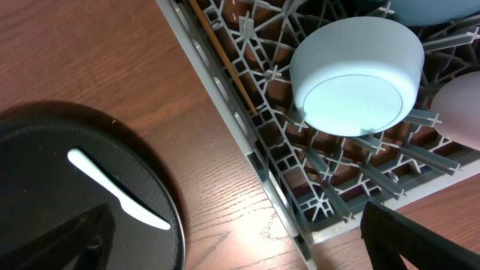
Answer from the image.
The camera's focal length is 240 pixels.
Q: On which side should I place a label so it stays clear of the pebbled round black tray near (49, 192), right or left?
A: right
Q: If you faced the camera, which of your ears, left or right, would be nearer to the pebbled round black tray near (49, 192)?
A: right
